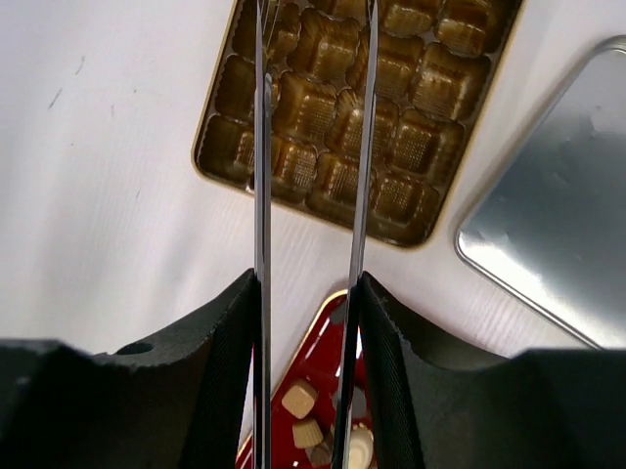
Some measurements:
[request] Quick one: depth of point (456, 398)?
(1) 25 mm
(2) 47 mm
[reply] (2)
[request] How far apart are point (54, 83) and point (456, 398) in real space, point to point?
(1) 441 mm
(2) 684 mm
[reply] (1)
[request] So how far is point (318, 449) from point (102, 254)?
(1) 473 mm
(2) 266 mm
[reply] (2)
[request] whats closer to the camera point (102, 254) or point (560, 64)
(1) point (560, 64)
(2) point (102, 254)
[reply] (1)
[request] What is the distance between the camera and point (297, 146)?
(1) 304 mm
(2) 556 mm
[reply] (1)
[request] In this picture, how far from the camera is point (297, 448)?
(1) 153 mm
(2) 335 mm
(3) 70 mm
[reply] (2)
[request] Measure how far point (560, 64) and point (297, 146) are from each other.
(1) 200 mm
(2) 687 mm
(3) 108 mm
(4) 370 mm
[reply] (1)
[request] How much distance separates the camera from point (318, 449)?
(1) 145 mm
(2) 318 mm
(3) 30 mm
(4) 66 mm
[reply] (2)
